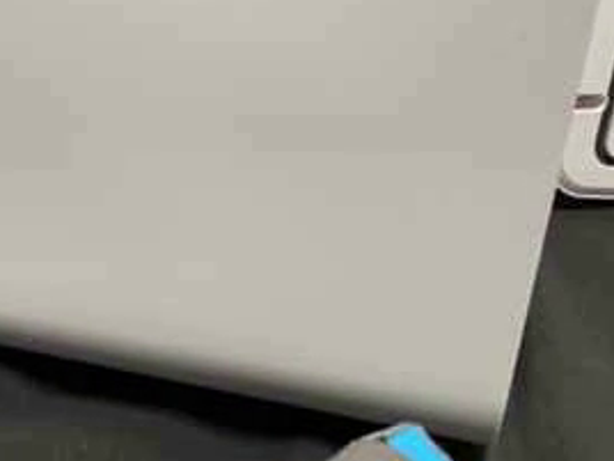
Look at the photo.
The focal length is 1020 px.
[INFO] farther target (the surface at (104,58), the surface at (475,446)): The surface at (475,446)
[INFO] farther one between the surface at (585,365) and the surface at (402,5): The surface at (585,365)
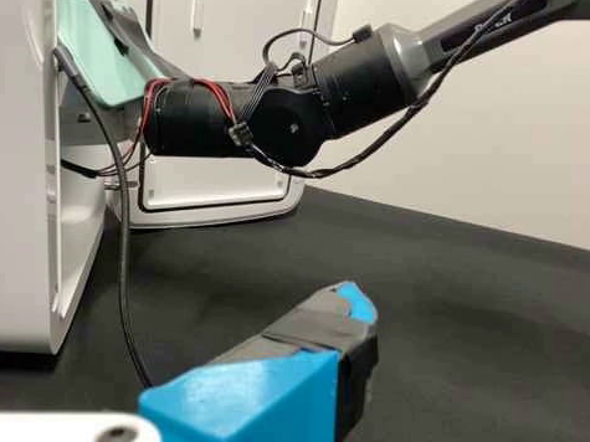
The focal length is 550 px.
[INFO] farther target (the door @ (224,70), the surface at (436,104)): The surface at (436,104)
[INFO] farther one between the surface at (466,440) and the surface at (203,212): The surface at (203,212)
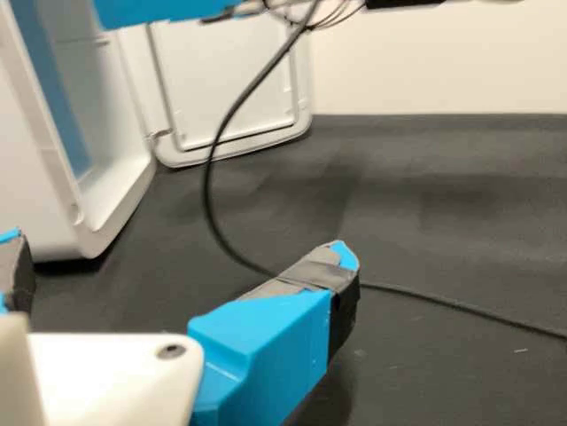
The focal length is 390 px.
[INFO] farther target (the surface at (100,63), the surface at (165,278)): The surface at (100,63)
[INFO] farther one between the surface at (336,209) and the surface at (428,98): The surface at (428,98)
